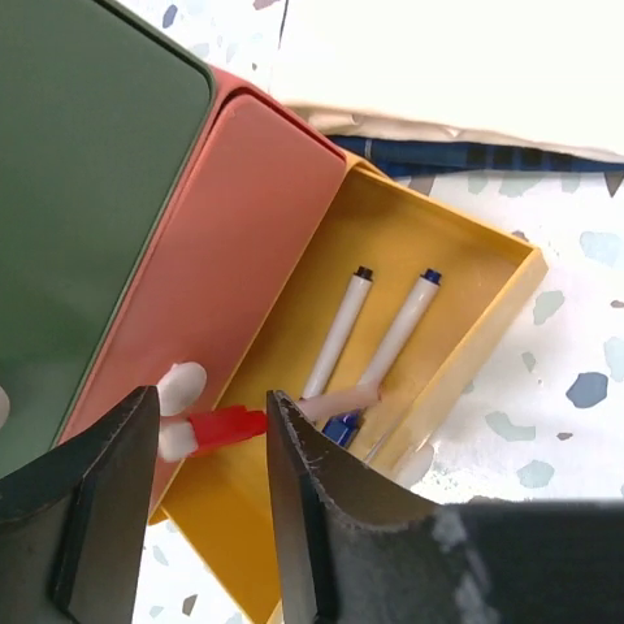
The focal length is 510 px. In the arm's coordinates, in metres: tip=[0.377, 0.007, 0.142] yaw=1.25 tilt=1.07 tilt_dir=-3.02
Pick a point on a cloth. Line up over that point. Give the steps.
Cloth: at (521, 72)
Going straight down, the gripper lands at: (361, 383)
Error right in the picture ≈ 0.073 m
Error up in the picture ≈ 0.118 m
Picture right, in the arm's axes = (cos(yaw), sin(yaw)) = (cos(1.25), sin(1.25)) = (0.315, 0.949)
Picture up, in the arm's axes = (-sin(yaw), cos(yaw)) = (-0.949, 0.315)
Move = error right × picture right + error up × picture up = 0.073 × (0.315, 0.949) + 0.118 × (-0.949, 0.315) = (-0.089, 0.106) m
Target = tip + move = (0.377, 0.007) + (-0.089, 0.106) = (0.288, 0.113) m
Length of the move = √((-0.089)² + 0.106²) = 0.138 m
Already lined up (within 0.02 m)? 0.138 ≥ 0.02, so no
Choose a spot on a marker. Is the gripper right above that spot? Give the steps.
Marker: at (359, 285)
Going straight down, the gripper lands at: (361, 383)
Error right in the picture ≈ -0.002 m
Error up in the picture ≈ 0.046 m
Picture right, in the arm's axes = (cos(yaw), sin(yaw)) = (cos(1.25), sin(1.25)) = (0.315, 0.949)
Picture up, in the arm's axes = (-sin(yaw), cos(yaw)) = (-0.949, 0.315)
Move = error right × picture right + error up × picture up = -0.002 × (0.315, 0.949) + 0.046 × (-0.949, 0.315) = (-0.044, 0.013) m
Target = tip + move = (0.377, 0.007) + (-0.044, 0.013) = (0.333, 0.020) m
Length of the move = √((-0.044)² + 0.013²) = 0.046 m
Lined up (within 0.02 m)? 0.046 ≥ 0.02, so no
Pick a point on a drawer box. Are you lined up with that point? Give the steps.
Drawer box: at (380, 226)
Going straight down, the gripper lands at: (361, 383)
Error right in the picture ≈ 0.006 m
Error up in the picture ≈ 0.075 m
Picture right, in the arm's axes = (cos(yaw), sin(yaw)) = (cos(1.25), sin(1.25)) = (0.315, 0.949)
Picture up, in the arm's axes = (-sin(yaw), cos(yaw)) = (-0.949, 0.315)
Move = error right × picture right + error up × picture up = 0.006 × (0.315, 0.949) + 0.075 × (-0.949, 0.315) = (-0.069, 0.029) m
Target = tip + move = (0.377, 0.007) + (-0.069, 0.029) = (0.308, 0.036) m
Length of the move = √((-0.069)² + 0.029²) = 0.075 m
Lined up (within 0.02 m)? 0.075 ≥ 0.02, so no
